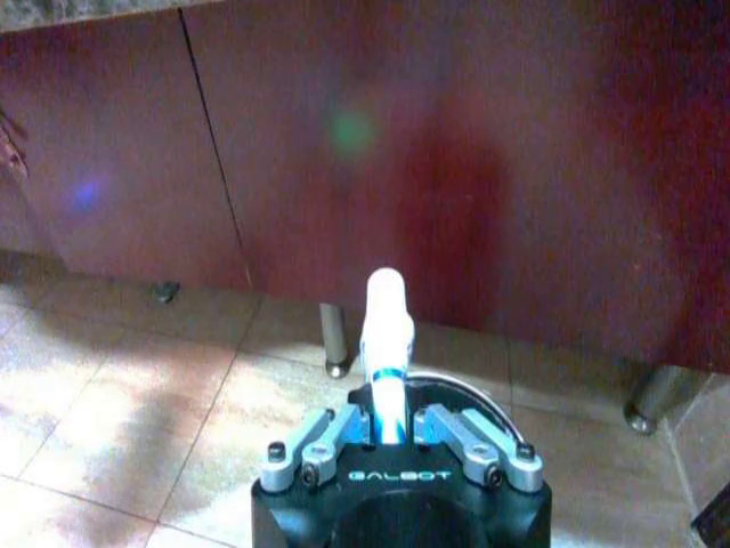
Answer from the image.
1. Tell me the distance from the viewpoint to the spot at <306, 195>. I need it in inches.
That's 21 inches.
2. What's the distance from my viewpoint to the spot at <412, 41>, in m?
That's 0.40 meters.
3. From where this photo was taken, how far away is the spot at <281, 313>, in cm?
About 89 centimeters.
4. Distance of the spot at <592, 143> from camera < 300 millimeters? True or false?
False.
